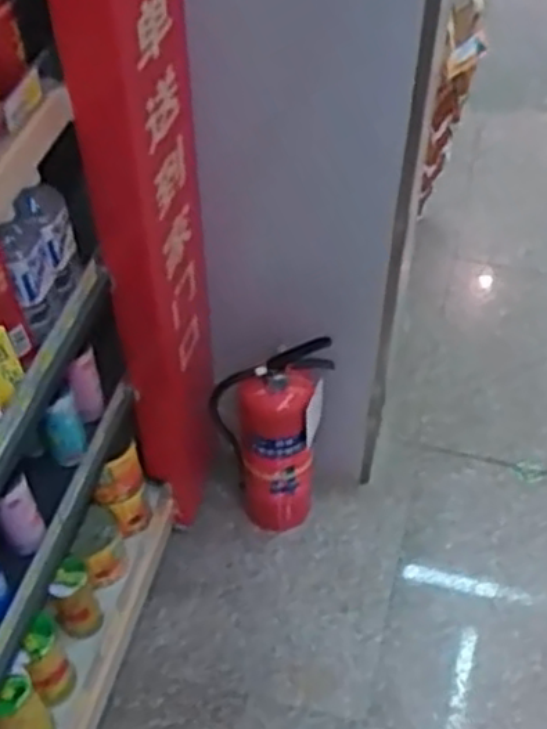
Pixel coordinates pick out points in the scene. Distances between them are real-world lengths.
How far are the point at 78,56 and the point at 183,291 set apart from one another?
43.3 centimetres

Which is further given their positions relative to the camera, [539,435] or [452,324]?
[452,324]

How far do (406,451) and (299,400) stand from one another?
464mm

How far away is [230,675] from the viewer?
157.4 centimetres

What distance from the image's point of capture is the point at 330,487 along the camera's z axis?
180.0 cm

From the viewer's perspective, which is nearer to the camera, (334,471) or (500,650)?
(500,650)

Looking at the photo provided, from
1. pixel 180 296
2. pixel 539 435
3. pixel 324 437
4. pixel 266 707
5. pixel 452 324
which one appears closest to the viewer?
pixel 180 296

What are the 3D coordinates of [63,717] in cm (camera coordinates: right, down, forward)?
(-32.6, 55.1, 139.3)

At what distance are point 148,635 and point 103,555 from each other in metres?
0.225

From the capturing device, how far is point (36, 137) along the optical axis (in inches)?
39.45

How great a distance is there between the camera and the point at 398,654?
62.55 inches

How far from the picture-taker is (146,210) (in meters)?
1.199

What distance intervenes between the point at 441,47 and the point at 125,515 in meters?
0.961

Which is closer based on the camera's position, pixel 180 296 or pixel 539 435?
pixel 180 296

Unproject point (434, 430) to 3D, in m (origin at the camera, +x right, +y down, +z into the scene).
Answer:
(0.351, 0.146, 1.918)

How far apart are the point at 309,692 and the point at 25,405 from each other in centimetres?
77.7

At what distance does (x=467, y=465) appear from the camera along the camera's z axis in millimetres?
1863

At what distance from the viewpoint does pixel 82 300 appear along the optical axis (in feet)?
3.959

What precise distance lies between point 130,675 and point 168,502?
0.313 meters

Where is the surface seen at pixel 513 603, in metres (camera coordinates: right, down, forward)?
(0.454, 0.455, 1.635)

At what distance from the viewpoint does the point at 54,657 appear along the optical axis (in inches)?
53.42

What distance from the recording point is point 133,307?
4.678 ft

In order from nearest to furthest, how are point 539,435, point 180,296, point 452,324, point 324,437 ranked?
point 180,296
point 324,437
point 539,435
point 452,324
